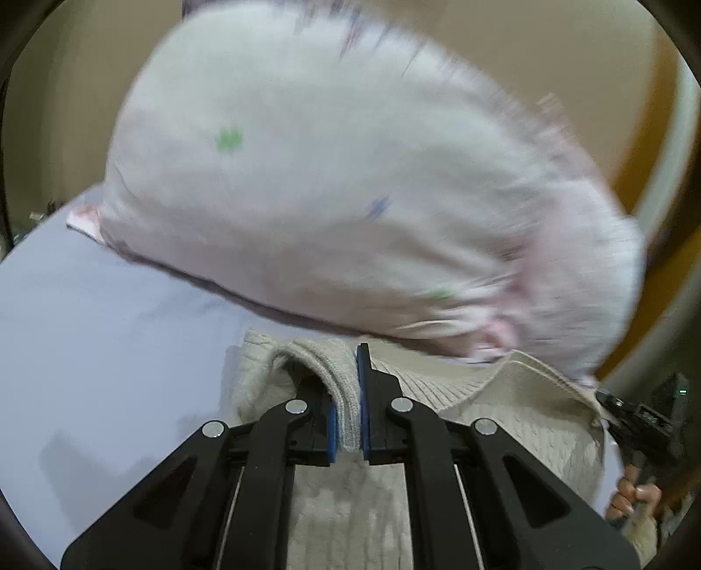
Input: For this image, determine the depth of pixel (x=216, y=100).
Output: About 17.8 cm.
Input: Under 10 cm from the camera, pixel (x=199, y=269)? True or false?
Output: false
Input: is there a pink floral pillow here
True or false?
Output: true
